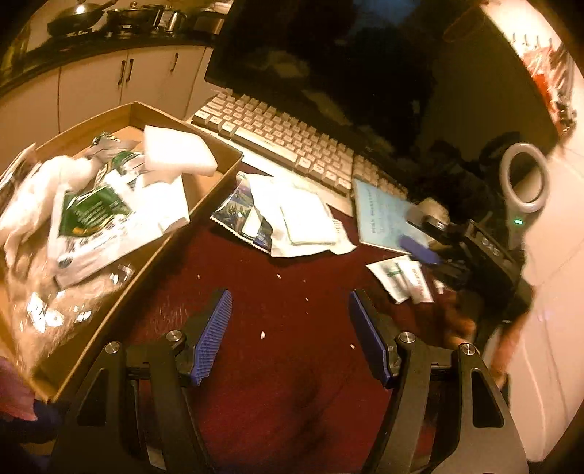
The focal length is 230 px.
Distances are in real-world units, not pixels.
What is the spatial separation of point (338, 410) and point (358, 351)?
0.065 metres

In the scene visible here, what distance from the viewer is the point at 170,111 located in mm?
1210

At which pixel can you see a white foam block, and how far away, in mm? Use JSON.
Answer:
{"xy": [178, 151], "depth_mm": 176}

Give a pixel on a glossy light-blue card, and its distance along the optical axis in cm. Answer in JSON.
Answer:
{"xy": [383, 215], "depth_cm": 35.0}

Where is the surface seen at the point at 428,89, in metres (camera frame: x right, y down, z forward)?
(0.250, -0.269, 0.280)

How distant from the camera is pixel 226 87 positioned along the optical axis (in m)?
0.349

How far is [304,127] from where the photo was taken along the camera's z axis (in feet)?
1.244

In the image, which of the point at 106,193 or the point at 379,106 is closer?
the point at 106,193

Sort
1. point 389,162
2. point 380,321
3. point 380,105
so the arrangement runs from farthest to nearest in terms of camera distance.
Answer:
point 389,162
point 380,105
point 380,321

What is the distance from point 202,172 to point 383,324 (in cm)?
18.5

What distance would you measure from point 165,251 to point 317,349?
6.13 inches

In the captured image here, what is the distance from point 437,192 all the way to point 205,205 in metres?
0.478

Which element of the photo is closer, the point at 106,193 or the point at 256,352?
the point at 106,193

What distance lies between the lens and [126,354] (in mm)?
64

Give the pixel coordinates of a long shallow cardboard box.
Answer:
(204, 197)

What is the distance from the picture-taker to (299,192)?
278 millimetres

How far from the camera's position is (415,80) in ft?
0.905

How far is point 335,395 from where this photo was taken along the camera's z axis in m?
0.155

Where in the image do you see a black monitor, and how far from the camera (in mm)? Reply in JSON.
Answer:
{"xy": [328, 54], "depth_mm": 282}

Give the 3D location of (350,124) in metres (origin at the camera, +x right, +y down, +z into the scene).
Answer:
(0.114, -0.216, 0.374)

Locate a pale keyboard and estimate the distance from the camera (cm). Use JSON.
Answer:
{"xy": [277, 142], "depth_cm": 33.0}

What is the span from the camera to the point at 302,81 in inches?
12.90
